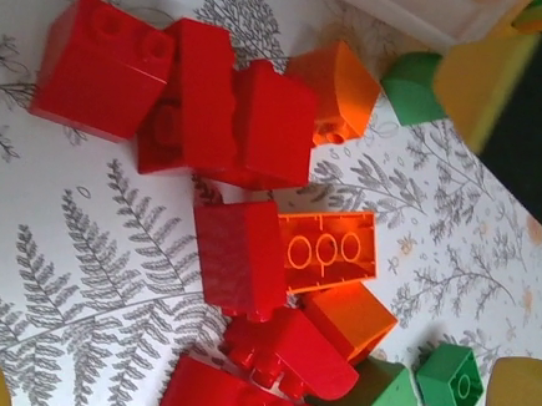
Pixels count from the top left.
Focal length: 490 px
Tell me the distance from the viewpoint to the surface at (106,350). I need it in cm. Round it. 16 cm.
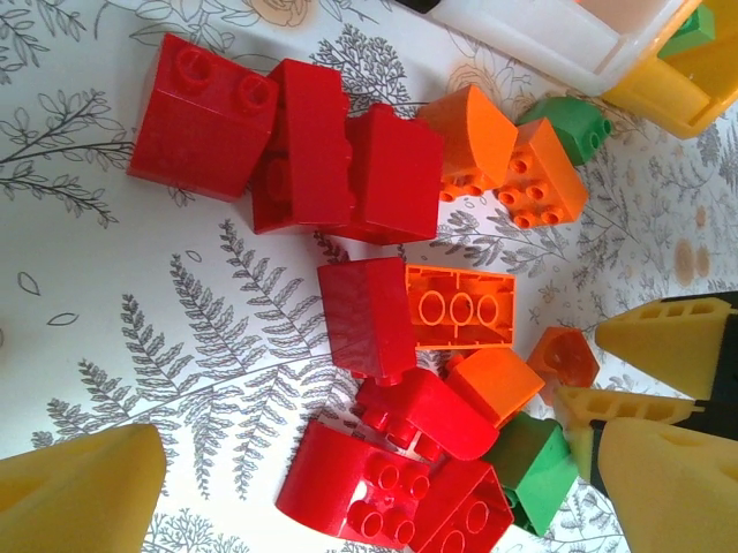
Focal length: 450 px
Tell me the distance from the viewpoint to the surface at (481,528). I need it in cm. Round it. 18 cm.
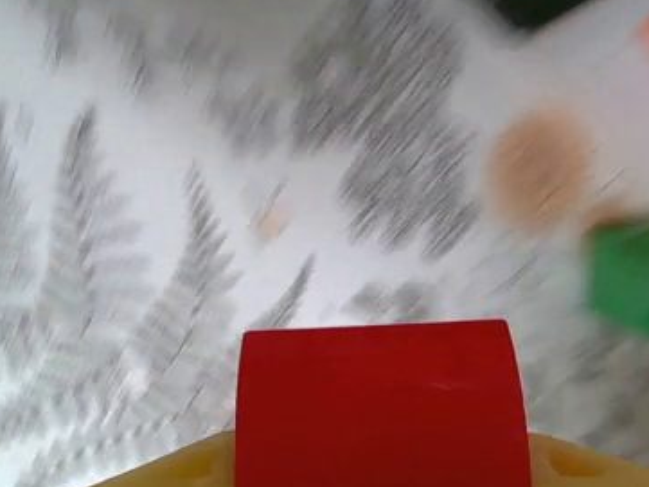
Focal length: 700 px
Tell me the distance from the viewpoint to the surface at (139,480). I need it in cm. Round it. 8 cm.
